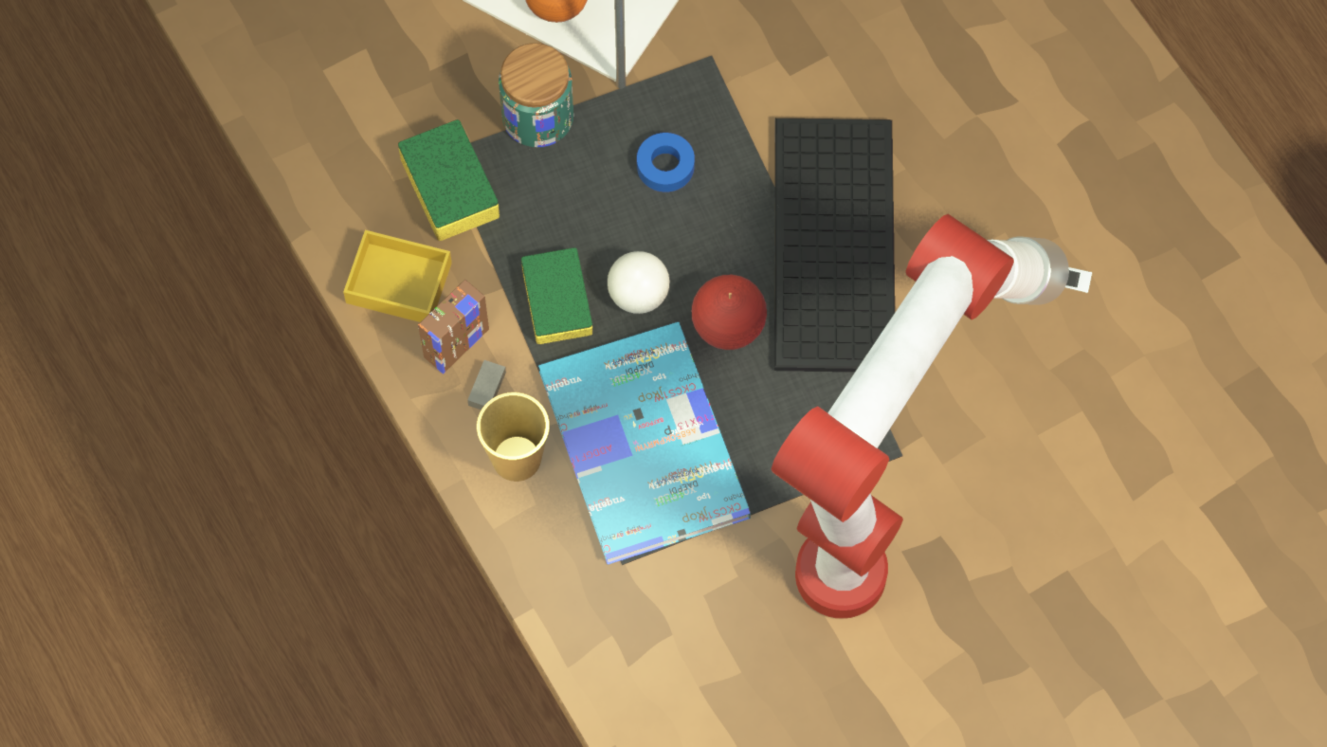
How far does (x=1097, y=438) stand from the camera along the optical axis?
311.4cm

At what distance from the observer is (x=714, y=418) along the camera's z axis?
3102 mm

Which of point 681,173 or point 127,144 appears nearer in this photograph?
point 681,173

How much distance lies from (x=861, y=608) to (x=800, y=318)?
0.34 metres

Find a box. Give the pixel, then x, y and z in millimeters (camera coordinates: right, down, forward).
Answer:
(454, 326), at (-219, -49, 3070)

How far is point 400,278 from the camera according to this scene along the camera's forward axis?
3.18m

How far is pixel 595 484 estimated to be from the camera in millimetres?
3072

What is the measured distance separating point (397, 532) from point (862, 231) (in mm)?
979

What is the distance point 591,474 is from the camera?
3077mm

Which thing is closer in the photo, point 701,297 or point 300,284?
point 701,297

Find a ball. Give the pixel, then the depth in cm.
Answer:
(638,282), 311.2 cm

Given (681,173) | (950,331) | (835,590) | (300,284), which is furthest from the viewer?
(300,284)

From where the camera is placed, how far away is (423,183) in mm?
3186

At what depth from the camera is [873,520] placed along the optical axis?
2848 mm

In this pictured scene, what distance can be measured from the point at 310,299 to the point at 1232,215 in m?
1.38

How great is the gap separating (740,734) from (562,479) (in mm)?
334

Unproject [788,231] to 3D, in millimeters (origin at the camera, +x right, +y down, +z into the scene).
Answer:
(136, -154, 3191)

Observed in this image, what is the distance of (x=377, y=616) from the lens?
385.2 centimetres

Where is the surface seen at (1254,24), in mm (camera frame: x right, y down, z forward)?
(849, -502, 4204)
